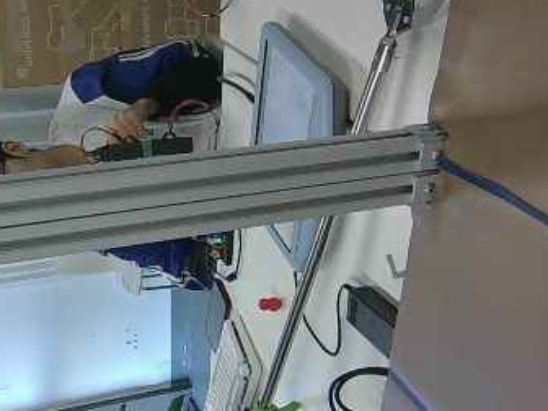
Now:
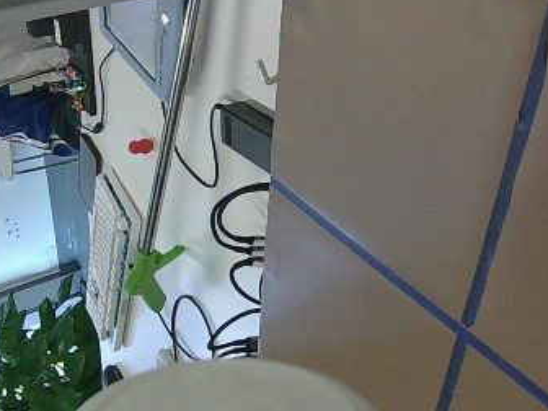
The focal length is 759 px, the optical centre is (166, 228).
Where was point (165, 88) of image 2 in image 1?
[300, 261]
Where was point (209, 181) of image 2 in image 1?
[331, 350]
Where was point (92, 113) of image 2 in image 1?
[227, 263]
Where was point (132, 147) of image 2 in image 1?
[262, 304]
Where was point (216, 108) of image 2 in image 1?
[344, 287]
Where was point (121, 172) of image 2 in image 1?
[248, 321]
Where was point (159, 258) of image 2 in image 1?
out of view
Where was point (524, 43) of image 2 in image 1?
out of view
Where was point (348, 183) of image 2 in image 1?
[459, 392]
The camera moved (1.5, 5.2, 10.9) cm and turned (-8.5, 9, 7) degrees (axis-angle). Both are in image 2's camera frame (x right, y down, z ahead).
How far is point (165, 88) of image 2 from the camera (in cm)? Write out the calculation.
Same point in image 1: (300, 261)
Lens distortion: small
With the camera's turn undone = (300, 261) rotated by (8.5, -9, -7) degrees = (176, 139)
Shift in y = 139 - 88 = 51 px
Pixels from centre = 139 - 228 = -89 px
Depth = (focal length * move down - pixels from centre * move ahead) / shift = (759 * 5.2 - (-89) * 10.9) / 51 = (3946.8 - (-970.1)) / 51 = 4916.9 / 51 = 96.4 cm
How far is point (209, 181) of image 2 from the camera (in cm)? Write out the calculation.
Same point in image 1: (331, 350)
Lens distortion: small
With the camera's turn undone = (331, 350) rotated by (8.5, -9, -7) degrees = (215, 222)
Shift in y = 222 - 181 = 41 px
Pixels from centre = 222 - 228 = -6 px
Depth = (focal length * move down - pixels from centre * move ahead) / shift = (759 * 5.2 - (-6) * 10.9) / 41 = (3946.8 - (-65.4)) / 41 = 4012.2 / 41 = 97.9 cm
